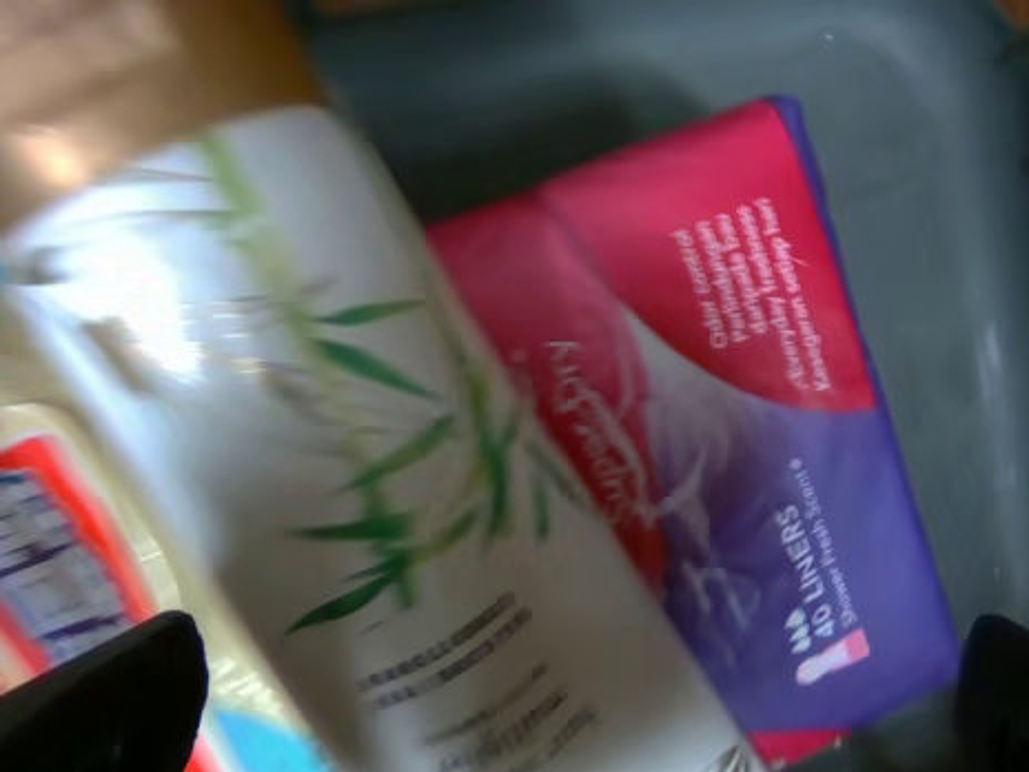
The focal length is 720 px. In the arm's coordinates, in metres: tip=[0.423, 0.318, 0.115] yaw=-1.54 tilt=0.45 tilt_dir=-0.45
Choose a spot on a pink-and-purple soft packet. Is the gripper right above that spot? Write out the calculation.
Pink-and-purple soft packet: at (648, 278)
Going straight down, the gripper lands at: (554, 637)
Error right in the picture ≈ 0.022 m
Error up in the picture ≈ 0.053 m
Picture right, in the arm's axes = (cos(yaw), sin(yaw)) = (cos(-1.54), sin(-1.54)) = (0.031, -1.000)
Picture up, in the arm's axes = (-sin(yaw), cos(yaw)) = (1.000, 0.031)
Move = error right × picture right + error up × picture up = 0.022 × (0.031, -1.000) + 0.053 × (1.000, 0.031) = (0.054, -0.020) m
Target = tip + move = (0.423, 0.318) + (0.054, -0.020) = (0.477, 0.298) m
Distance to move = √(0.054² + (-0.020)²) = 0.058 m
Lined up (within 0.02 m)? 0.058 ≥ 0.02, so no
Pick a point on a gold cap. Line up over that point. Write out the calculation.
Gold cap: at (38, 89)
Going straight down, the gripper lands at: (554, 637)
Error right in the picture ≈ -0.059 m
Error up in the picture ≈ 0.069 m
Picture right, in the arm's axes = (cos(yaw), sin(yaw)) = (cos(-1.54), sin(-1.54)) = (0.031, -1.000)
Picture up, in the arm's axes = (-sin(yaw), cos(yaw)) = (1.000, 0.031)
Move = error right × picture right + error up × picture up = -0.059 × (0.031, -1.000) + 0.069 × (1.000, 0.031) = (0.067, 0.061) m
Target = tip + move = (0.423, 0.318) + (0.067, 0.061) = (0.490, 0.379) m
Distance to move = √(0.067² + 0.061²) = 0.091 m
Lined up already (within 0.02 m)? 0.091 ≥ 0.02, so no
